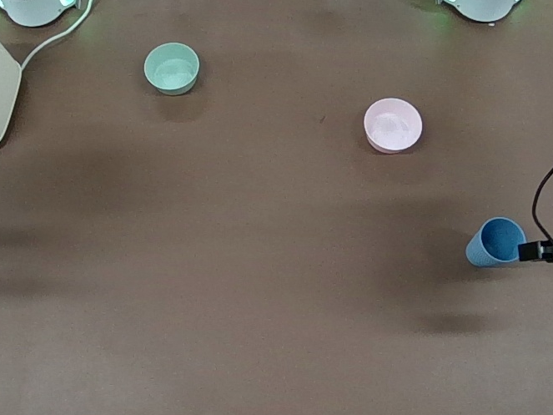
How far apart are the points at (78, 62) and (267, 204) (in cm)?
55.6
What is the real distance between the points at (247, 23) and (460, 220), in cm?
64.6
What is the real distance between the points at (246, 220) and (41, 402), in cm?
51.0
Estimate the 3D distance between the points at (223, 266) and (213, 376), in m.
0.206
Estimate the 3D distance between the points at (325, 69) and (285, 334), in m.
0.591
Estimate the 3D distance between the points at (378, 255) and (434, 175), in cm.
21.6
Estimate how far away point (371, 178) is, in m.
1.144
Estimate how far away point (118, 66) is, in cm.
125.7
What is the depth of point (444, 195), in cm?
112.7
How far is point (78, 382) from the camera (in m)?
1.016
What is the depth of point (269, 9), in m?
1.295
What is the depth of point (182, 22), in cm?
128.7
